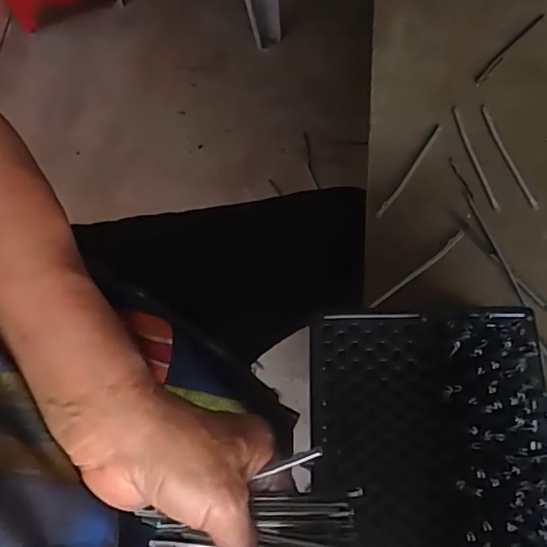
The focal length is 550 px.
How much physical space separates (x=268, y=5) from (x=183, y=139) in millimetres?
315

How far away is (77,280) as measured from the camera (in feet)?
0.901

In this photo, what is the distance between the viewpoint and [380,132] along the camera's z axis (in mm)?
502

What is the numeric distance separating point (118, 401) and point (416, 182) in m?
0.330

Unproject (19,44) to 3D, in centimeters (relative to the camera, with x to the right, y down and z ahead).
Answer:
(-53.7, -48.4, 115.6)

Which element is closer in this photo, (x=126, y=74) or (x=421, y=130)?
(x=421, y=130)

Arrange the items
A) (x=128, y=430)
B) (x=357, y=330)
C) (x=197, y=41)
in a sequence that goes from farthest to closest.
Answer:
(x=197, y=41) > (x=357, y=330) > (x=128, y=430)

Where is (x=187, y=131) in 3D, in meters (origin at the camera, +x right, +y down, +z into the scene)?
(-0.173, -0.287, 1.100)

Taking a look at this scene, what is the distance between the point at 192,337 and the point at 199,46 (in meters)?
0.940

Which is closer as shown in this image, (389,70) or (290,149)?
(389,70)

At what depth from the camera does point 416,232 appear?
465 millimetres

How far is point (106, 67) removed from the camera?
3.587 feet

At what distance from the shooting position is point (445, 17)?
1.756ft

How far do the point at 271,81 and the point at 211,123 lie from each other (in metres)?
0.158

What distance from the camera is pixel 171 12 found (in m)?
1.201

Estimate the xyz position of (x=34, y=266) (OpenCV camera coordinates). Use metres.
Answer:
(-0.116, -0.003, 0.267)

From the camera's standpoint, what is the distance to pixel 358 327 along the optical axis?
360 mm

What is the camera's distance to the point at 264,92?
1.131 metres

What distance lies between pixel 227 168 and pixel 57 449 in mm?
885

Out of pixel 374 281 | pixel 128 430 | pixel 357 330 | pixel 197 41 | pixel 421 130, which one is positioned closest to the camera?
pixel 128 430

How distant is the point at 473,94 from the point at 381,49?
99 millimetres

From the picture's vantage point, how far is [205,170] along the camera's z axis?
110.2cm

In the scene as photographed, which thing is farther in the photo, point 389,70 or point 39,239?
point 389,70
